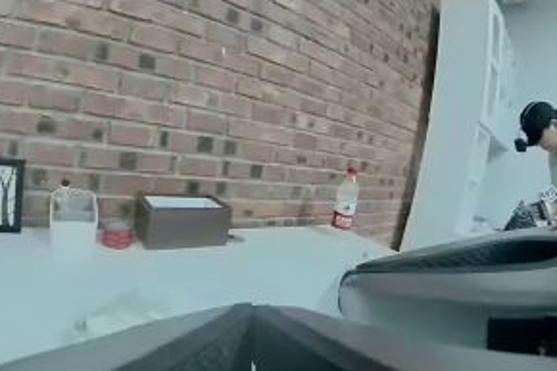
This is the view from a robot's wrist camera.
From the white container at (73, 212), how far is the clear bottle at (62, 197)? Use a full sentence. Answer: The segment joining the white container at (73, 212) and the clear bottle at (62, 197) has a length of 0.057 m.
